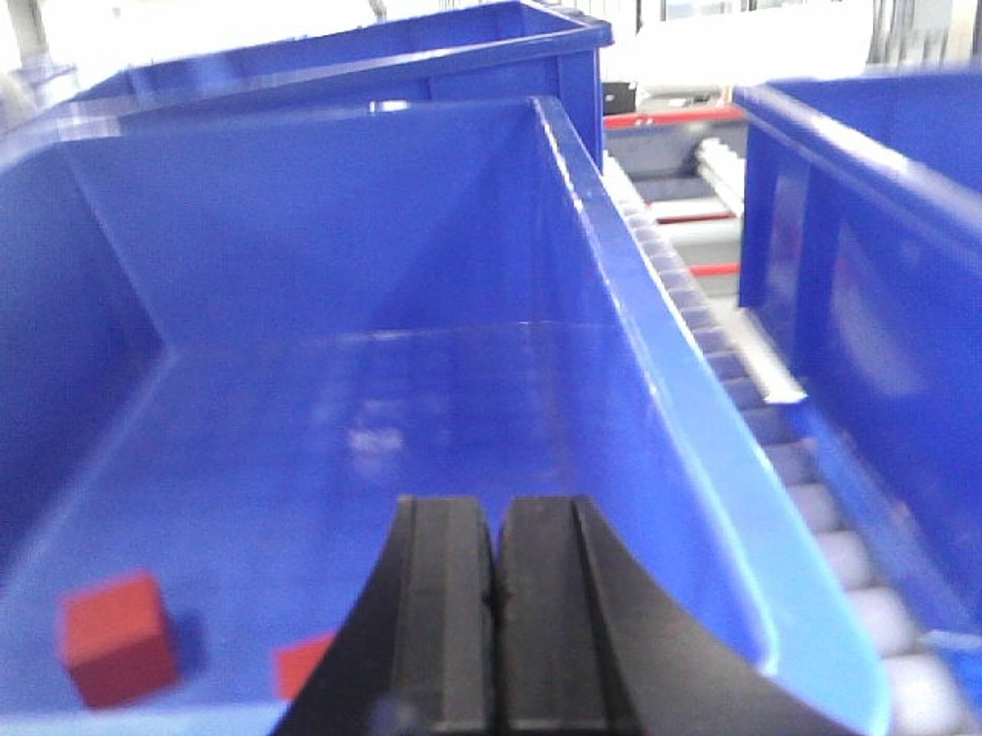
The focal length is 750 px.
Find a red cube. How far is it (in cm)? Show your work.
Pixel: (117, 658)
Edges: (98, 586), (132, 697)
Apparent size = √((132 - 98)² + (697 - 586)²) = 116 px
True size ≈ 4.8 cm
Depth = focal length × true size / apparent size = 750 × 4.8 / 116 = 31.0 cm
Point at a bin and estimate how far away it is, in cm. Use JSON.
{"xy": [861, 282], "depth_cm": 38.6}
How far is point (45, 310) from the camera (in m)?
0.472
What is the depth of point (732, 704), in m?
0.065
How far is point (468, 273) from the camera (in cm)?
56.4
